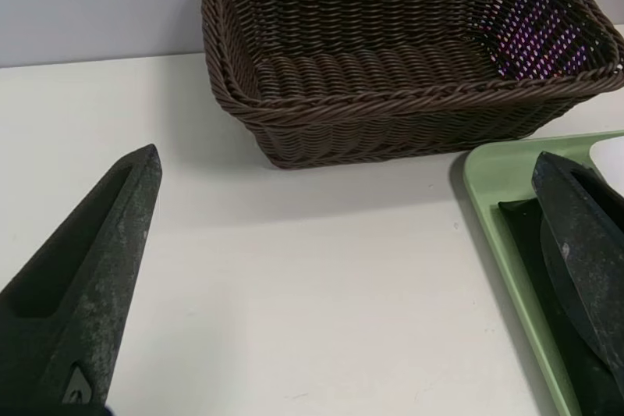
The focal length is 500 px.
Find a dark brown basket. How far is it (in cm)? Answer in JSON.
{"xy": [402, 46], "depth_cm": 49.3}
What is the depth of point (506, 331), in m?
0.327
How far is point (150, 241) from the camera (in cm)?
36.8
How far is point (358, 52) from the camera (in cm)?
48.9
